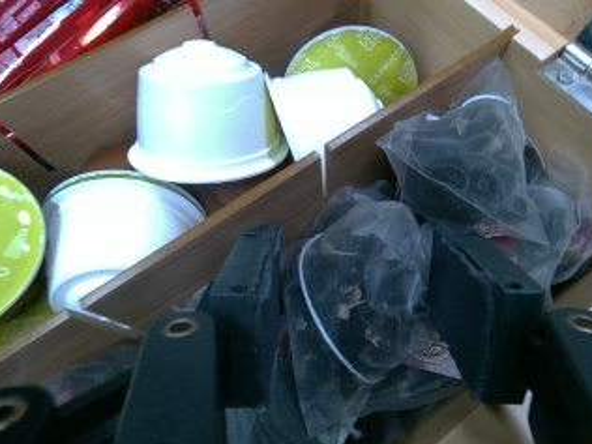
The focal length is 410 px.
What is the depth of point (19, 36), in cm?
14.1
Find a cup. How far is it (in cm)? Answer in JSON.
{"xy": [210, 141], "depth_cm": 11.9}
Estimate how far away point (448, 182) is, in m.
0.10
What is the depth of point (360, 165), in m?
0.12
